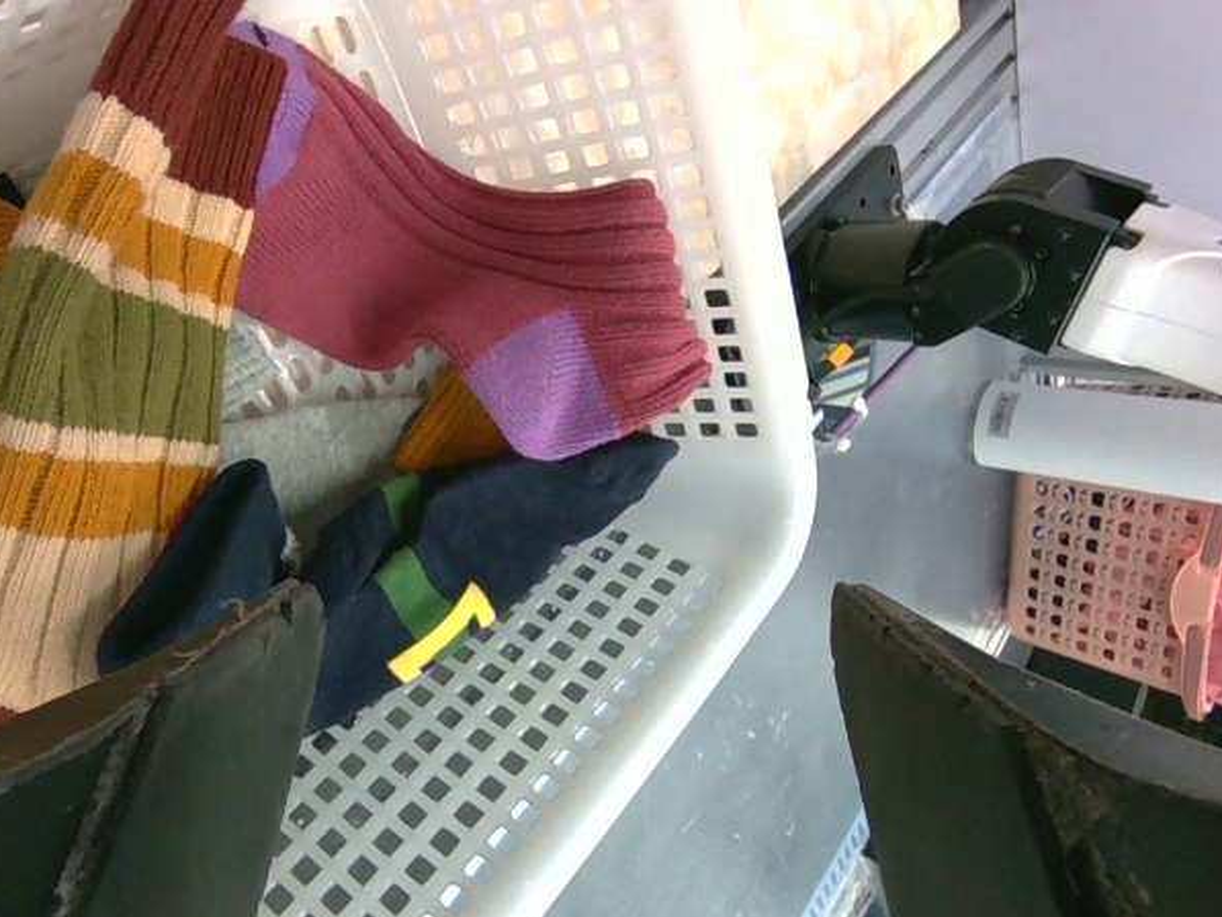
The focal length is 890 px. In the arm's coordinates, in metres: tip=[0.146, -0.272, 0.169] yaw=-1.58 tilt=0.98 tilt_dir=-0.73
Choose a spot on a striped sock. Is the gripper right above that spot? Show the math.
Striped sock: pixel (78, 451)
Going straight down, the gripper lands at: (267, 506)
Offset right in the image ≈ -0.046 m
Offset up in the image ≈ 0.020 m
Image right, in the arm's axes = (cos(yaw), sin(yaw)) = (cos(-1.58), sin(-1.58)) = (-0.009, -1.000)
Image up, in the arm's axes = (-sin(yaw), cos(yaw)) = (1.000, -0.009)
Move = offset right × image right + offset up × image up = -0.046 × (-0.009, -1.000) + 0.020 × (1.000, -0.009) = (0.020, 0.046) m
New position = tip + move = (0.146, -0.272) + (0.020, 0.046) = (0.166, -0.226) m
Length of the move = √(0.020² + 0.046²) = 0.050 m
Lined up (within 0.02 m)? 0.050 ≥ 0.02, so no
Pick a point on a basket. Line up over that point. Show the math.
Basket: pixel (459, 799)
Going straight down, the gripper lands at: (267, 506)
Offset right in the image ≈ 0.049 m
Offset up in the image ≈ -0.097 m
Image right, in the arm's axes = (cos(yaw), sin(yaw)) = (cos(-1.58), sin(-1.58)) = (-0.009, -1.000)
Image up, in the arm's axes = (-sin(yaw), cos(yaw)) = (1.000, -0.009)
Move = offset right × image right + offset up × image up = 0.049 × (-0.009, -1.000) + (-0.097) × (1.000, -0.009) = (-0.097, -0.048) m
New position = tip + move = (0.146, -0.272) + (-0.097, -0.048) = (0.049, -0.320) m
Length of the move = √((-0.097)² + (-0.048)²) = 0.108 m
Lined up already (within 0.02 m)? 0.108 ≥ 0.02, so no
